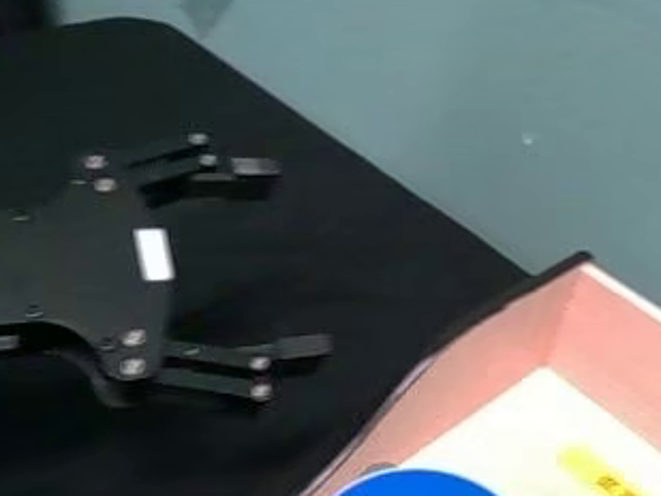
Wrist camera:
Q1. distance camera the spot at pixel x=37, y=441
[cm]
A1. 38.9 cm.

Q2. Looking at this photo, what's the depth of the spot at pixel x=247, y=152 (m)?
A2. 0.623 m.

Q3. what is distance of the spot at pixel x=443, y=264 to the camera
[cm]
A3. 53.9 cm.

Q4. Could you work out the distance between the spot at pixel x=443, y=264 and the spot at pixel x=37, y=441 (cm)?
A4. 26.8 cm.

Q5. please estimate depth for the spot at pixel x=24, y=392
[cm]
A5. 41.2 cm.

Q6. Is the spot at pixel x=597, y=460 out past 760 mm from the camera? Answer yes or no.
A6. No.

